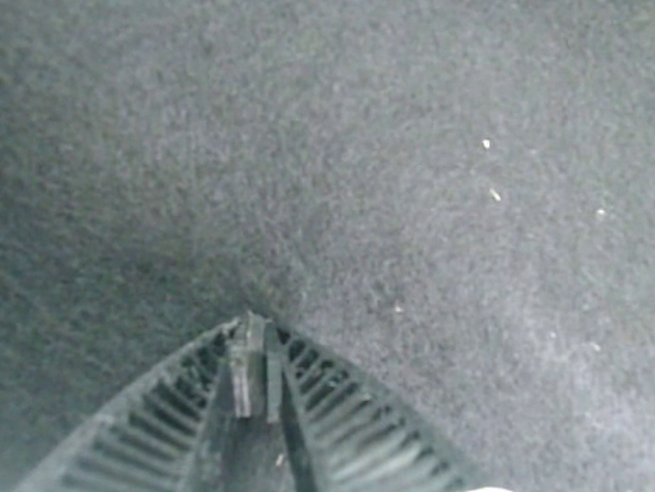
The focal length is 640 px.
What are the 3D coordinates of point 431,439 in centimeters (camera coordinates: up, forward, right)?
(-2.6, 8.9, 1.4)

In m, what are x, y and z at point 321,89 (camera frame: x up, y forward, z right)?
(0.033, 0.132, -0.001)

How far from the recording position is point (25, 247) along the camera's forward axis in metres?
0.117

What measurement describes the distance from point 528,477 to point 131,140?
107 mm

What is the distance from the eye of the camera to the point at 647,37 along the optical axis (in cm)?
14.4

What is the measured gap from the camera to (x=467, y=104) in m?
0.137

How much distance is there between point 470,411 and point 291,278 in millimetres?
46

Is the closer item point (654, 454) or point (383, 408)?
point (383, 408)

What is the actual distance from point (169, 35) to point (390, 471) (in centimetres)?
9.4

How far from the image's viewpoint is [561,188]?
14.0 cm

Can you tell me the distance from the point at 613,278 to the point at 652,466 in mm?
40

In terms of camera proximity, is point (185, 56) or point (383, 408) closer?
point (383, 408)

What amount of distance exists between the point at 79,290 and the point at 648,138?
12.4cm

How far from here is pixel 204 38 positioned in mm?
129

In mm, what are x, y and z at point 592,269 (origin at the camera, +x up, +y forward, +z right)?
(-5, 140, 56)

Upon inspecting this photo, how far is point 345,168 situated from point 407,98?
0.066ft

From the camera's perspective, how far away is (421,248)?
0.440 ft

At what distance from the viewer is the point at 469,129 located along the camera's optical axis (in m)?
0.137

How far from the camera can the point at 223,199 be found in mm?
129

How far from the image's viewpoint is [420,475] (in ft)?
0.277
